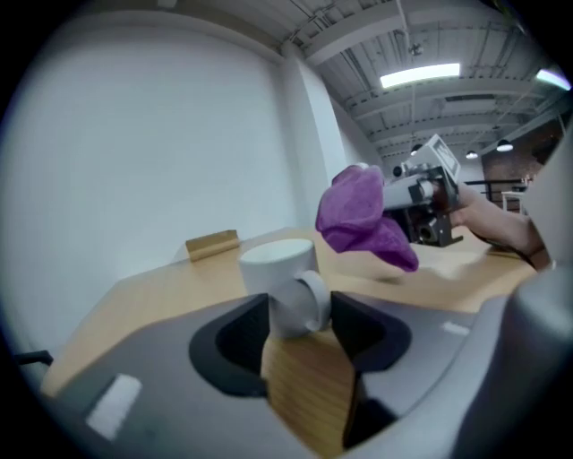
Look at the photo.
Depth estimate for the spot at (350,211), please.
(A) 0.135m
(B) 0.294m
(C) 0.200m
(A) 0.135m

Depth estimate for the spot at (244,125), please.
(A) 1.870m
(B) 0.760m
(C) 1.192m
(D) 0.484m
(B) 0.760m

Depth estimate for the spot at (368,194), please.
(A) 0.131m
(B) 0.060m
(A) 0.131m

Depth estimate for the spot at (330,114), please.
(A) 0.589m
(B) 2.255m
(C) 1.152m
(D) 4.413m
(C) 1.152m

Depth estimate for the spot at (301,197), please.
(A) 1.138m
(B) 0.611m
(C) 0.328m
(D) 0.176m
(A) 1.138m

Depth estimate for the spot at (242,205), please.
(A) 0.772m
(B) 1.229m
(A) 0.772m

